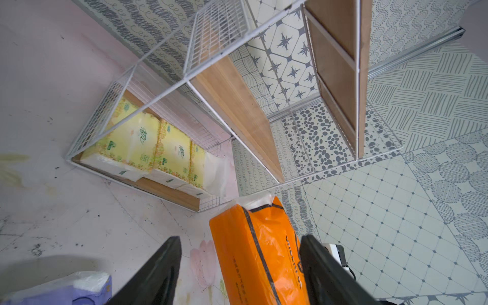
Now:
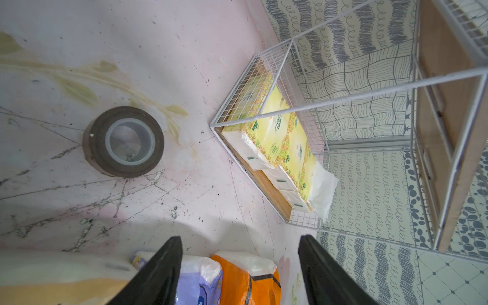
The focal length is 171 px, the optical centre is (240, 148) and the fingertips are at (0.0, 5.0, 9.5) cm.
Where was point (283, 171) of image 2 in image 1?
[162, 172]
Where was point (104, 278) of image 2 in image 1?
out of view
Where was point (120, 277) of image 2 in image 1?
out of view
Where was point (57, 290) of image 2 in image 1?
out of view
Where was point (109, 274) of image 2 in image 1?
out of view
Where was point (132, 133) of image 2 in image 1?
out of view
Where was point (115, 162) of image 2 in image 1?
out of view
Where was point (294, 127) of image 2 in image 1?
[167, 133]
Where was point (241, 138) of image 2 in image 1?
[98, 160]
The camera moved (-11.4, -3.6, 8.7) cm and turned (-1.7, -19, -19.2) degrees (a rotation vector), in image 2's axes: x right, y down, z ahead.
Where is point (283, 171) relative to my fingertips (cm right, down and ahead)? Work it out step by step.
In image 1: (162, 172)
Lens distortion: small
Without the rotation = (162, 172) rotated by (1.7, 19, 19.2) degrees = (220, 149)
Shift in x = 220 - 283 = -63 px
Pixels from centre = 220 - 240 = -20 px
Depth = (focal length * move right - pixels from centre * move ahead) / shift = (171 * (-11.4) - (-20) * 8.7) / (-63) = (-1949.4 - (-174)) / (-63) = -1775.4 / (-63) = 28.2 cm
Right of the camera ~ 7.0 cm
Down from the camera ~ 3.6 cm
From the fingertips = (right, down, depth) - fingertips = (7.0, 3.6, 28.2) - (0.0, 5.0, 9.5) = (7.0, -1.4, 18.7) cm
Is that point where the fingertips would close? no
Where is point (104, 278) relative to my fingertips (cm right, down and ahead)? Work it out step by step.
In image 1: out of view, so can't triangulate
Depth by eye ~ 11.0 cm
Right of the camera ~ -8.8 cm
Down from the camera ~ 7.8 cm
From the fingertips = (right, down, depth) - fingertips = (-8.8, 7.8, 11.0) - (0.0, 5.0, 9.5) = (-8.8, 2.8, 1.5) cm
Is that point where the fingertips would close? no
